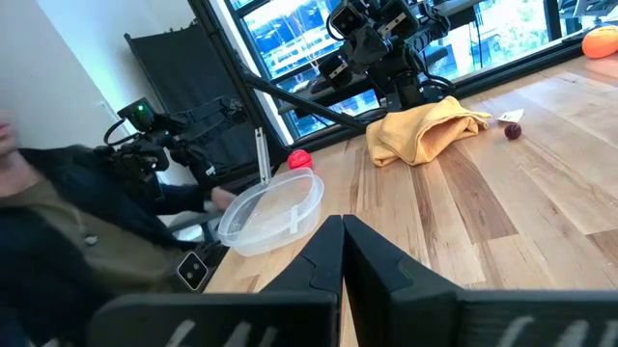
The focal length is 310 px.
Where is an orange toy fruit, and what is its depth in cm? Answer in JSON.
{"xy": [600, 44], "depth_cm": 57.4}
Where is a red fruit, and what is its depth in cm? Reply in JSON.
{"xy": [514, 129], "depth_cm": 46.3}
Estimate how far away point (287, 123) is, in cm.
90.6
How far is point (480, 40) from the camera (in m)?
3.072
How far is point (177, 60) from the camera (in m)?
3.039
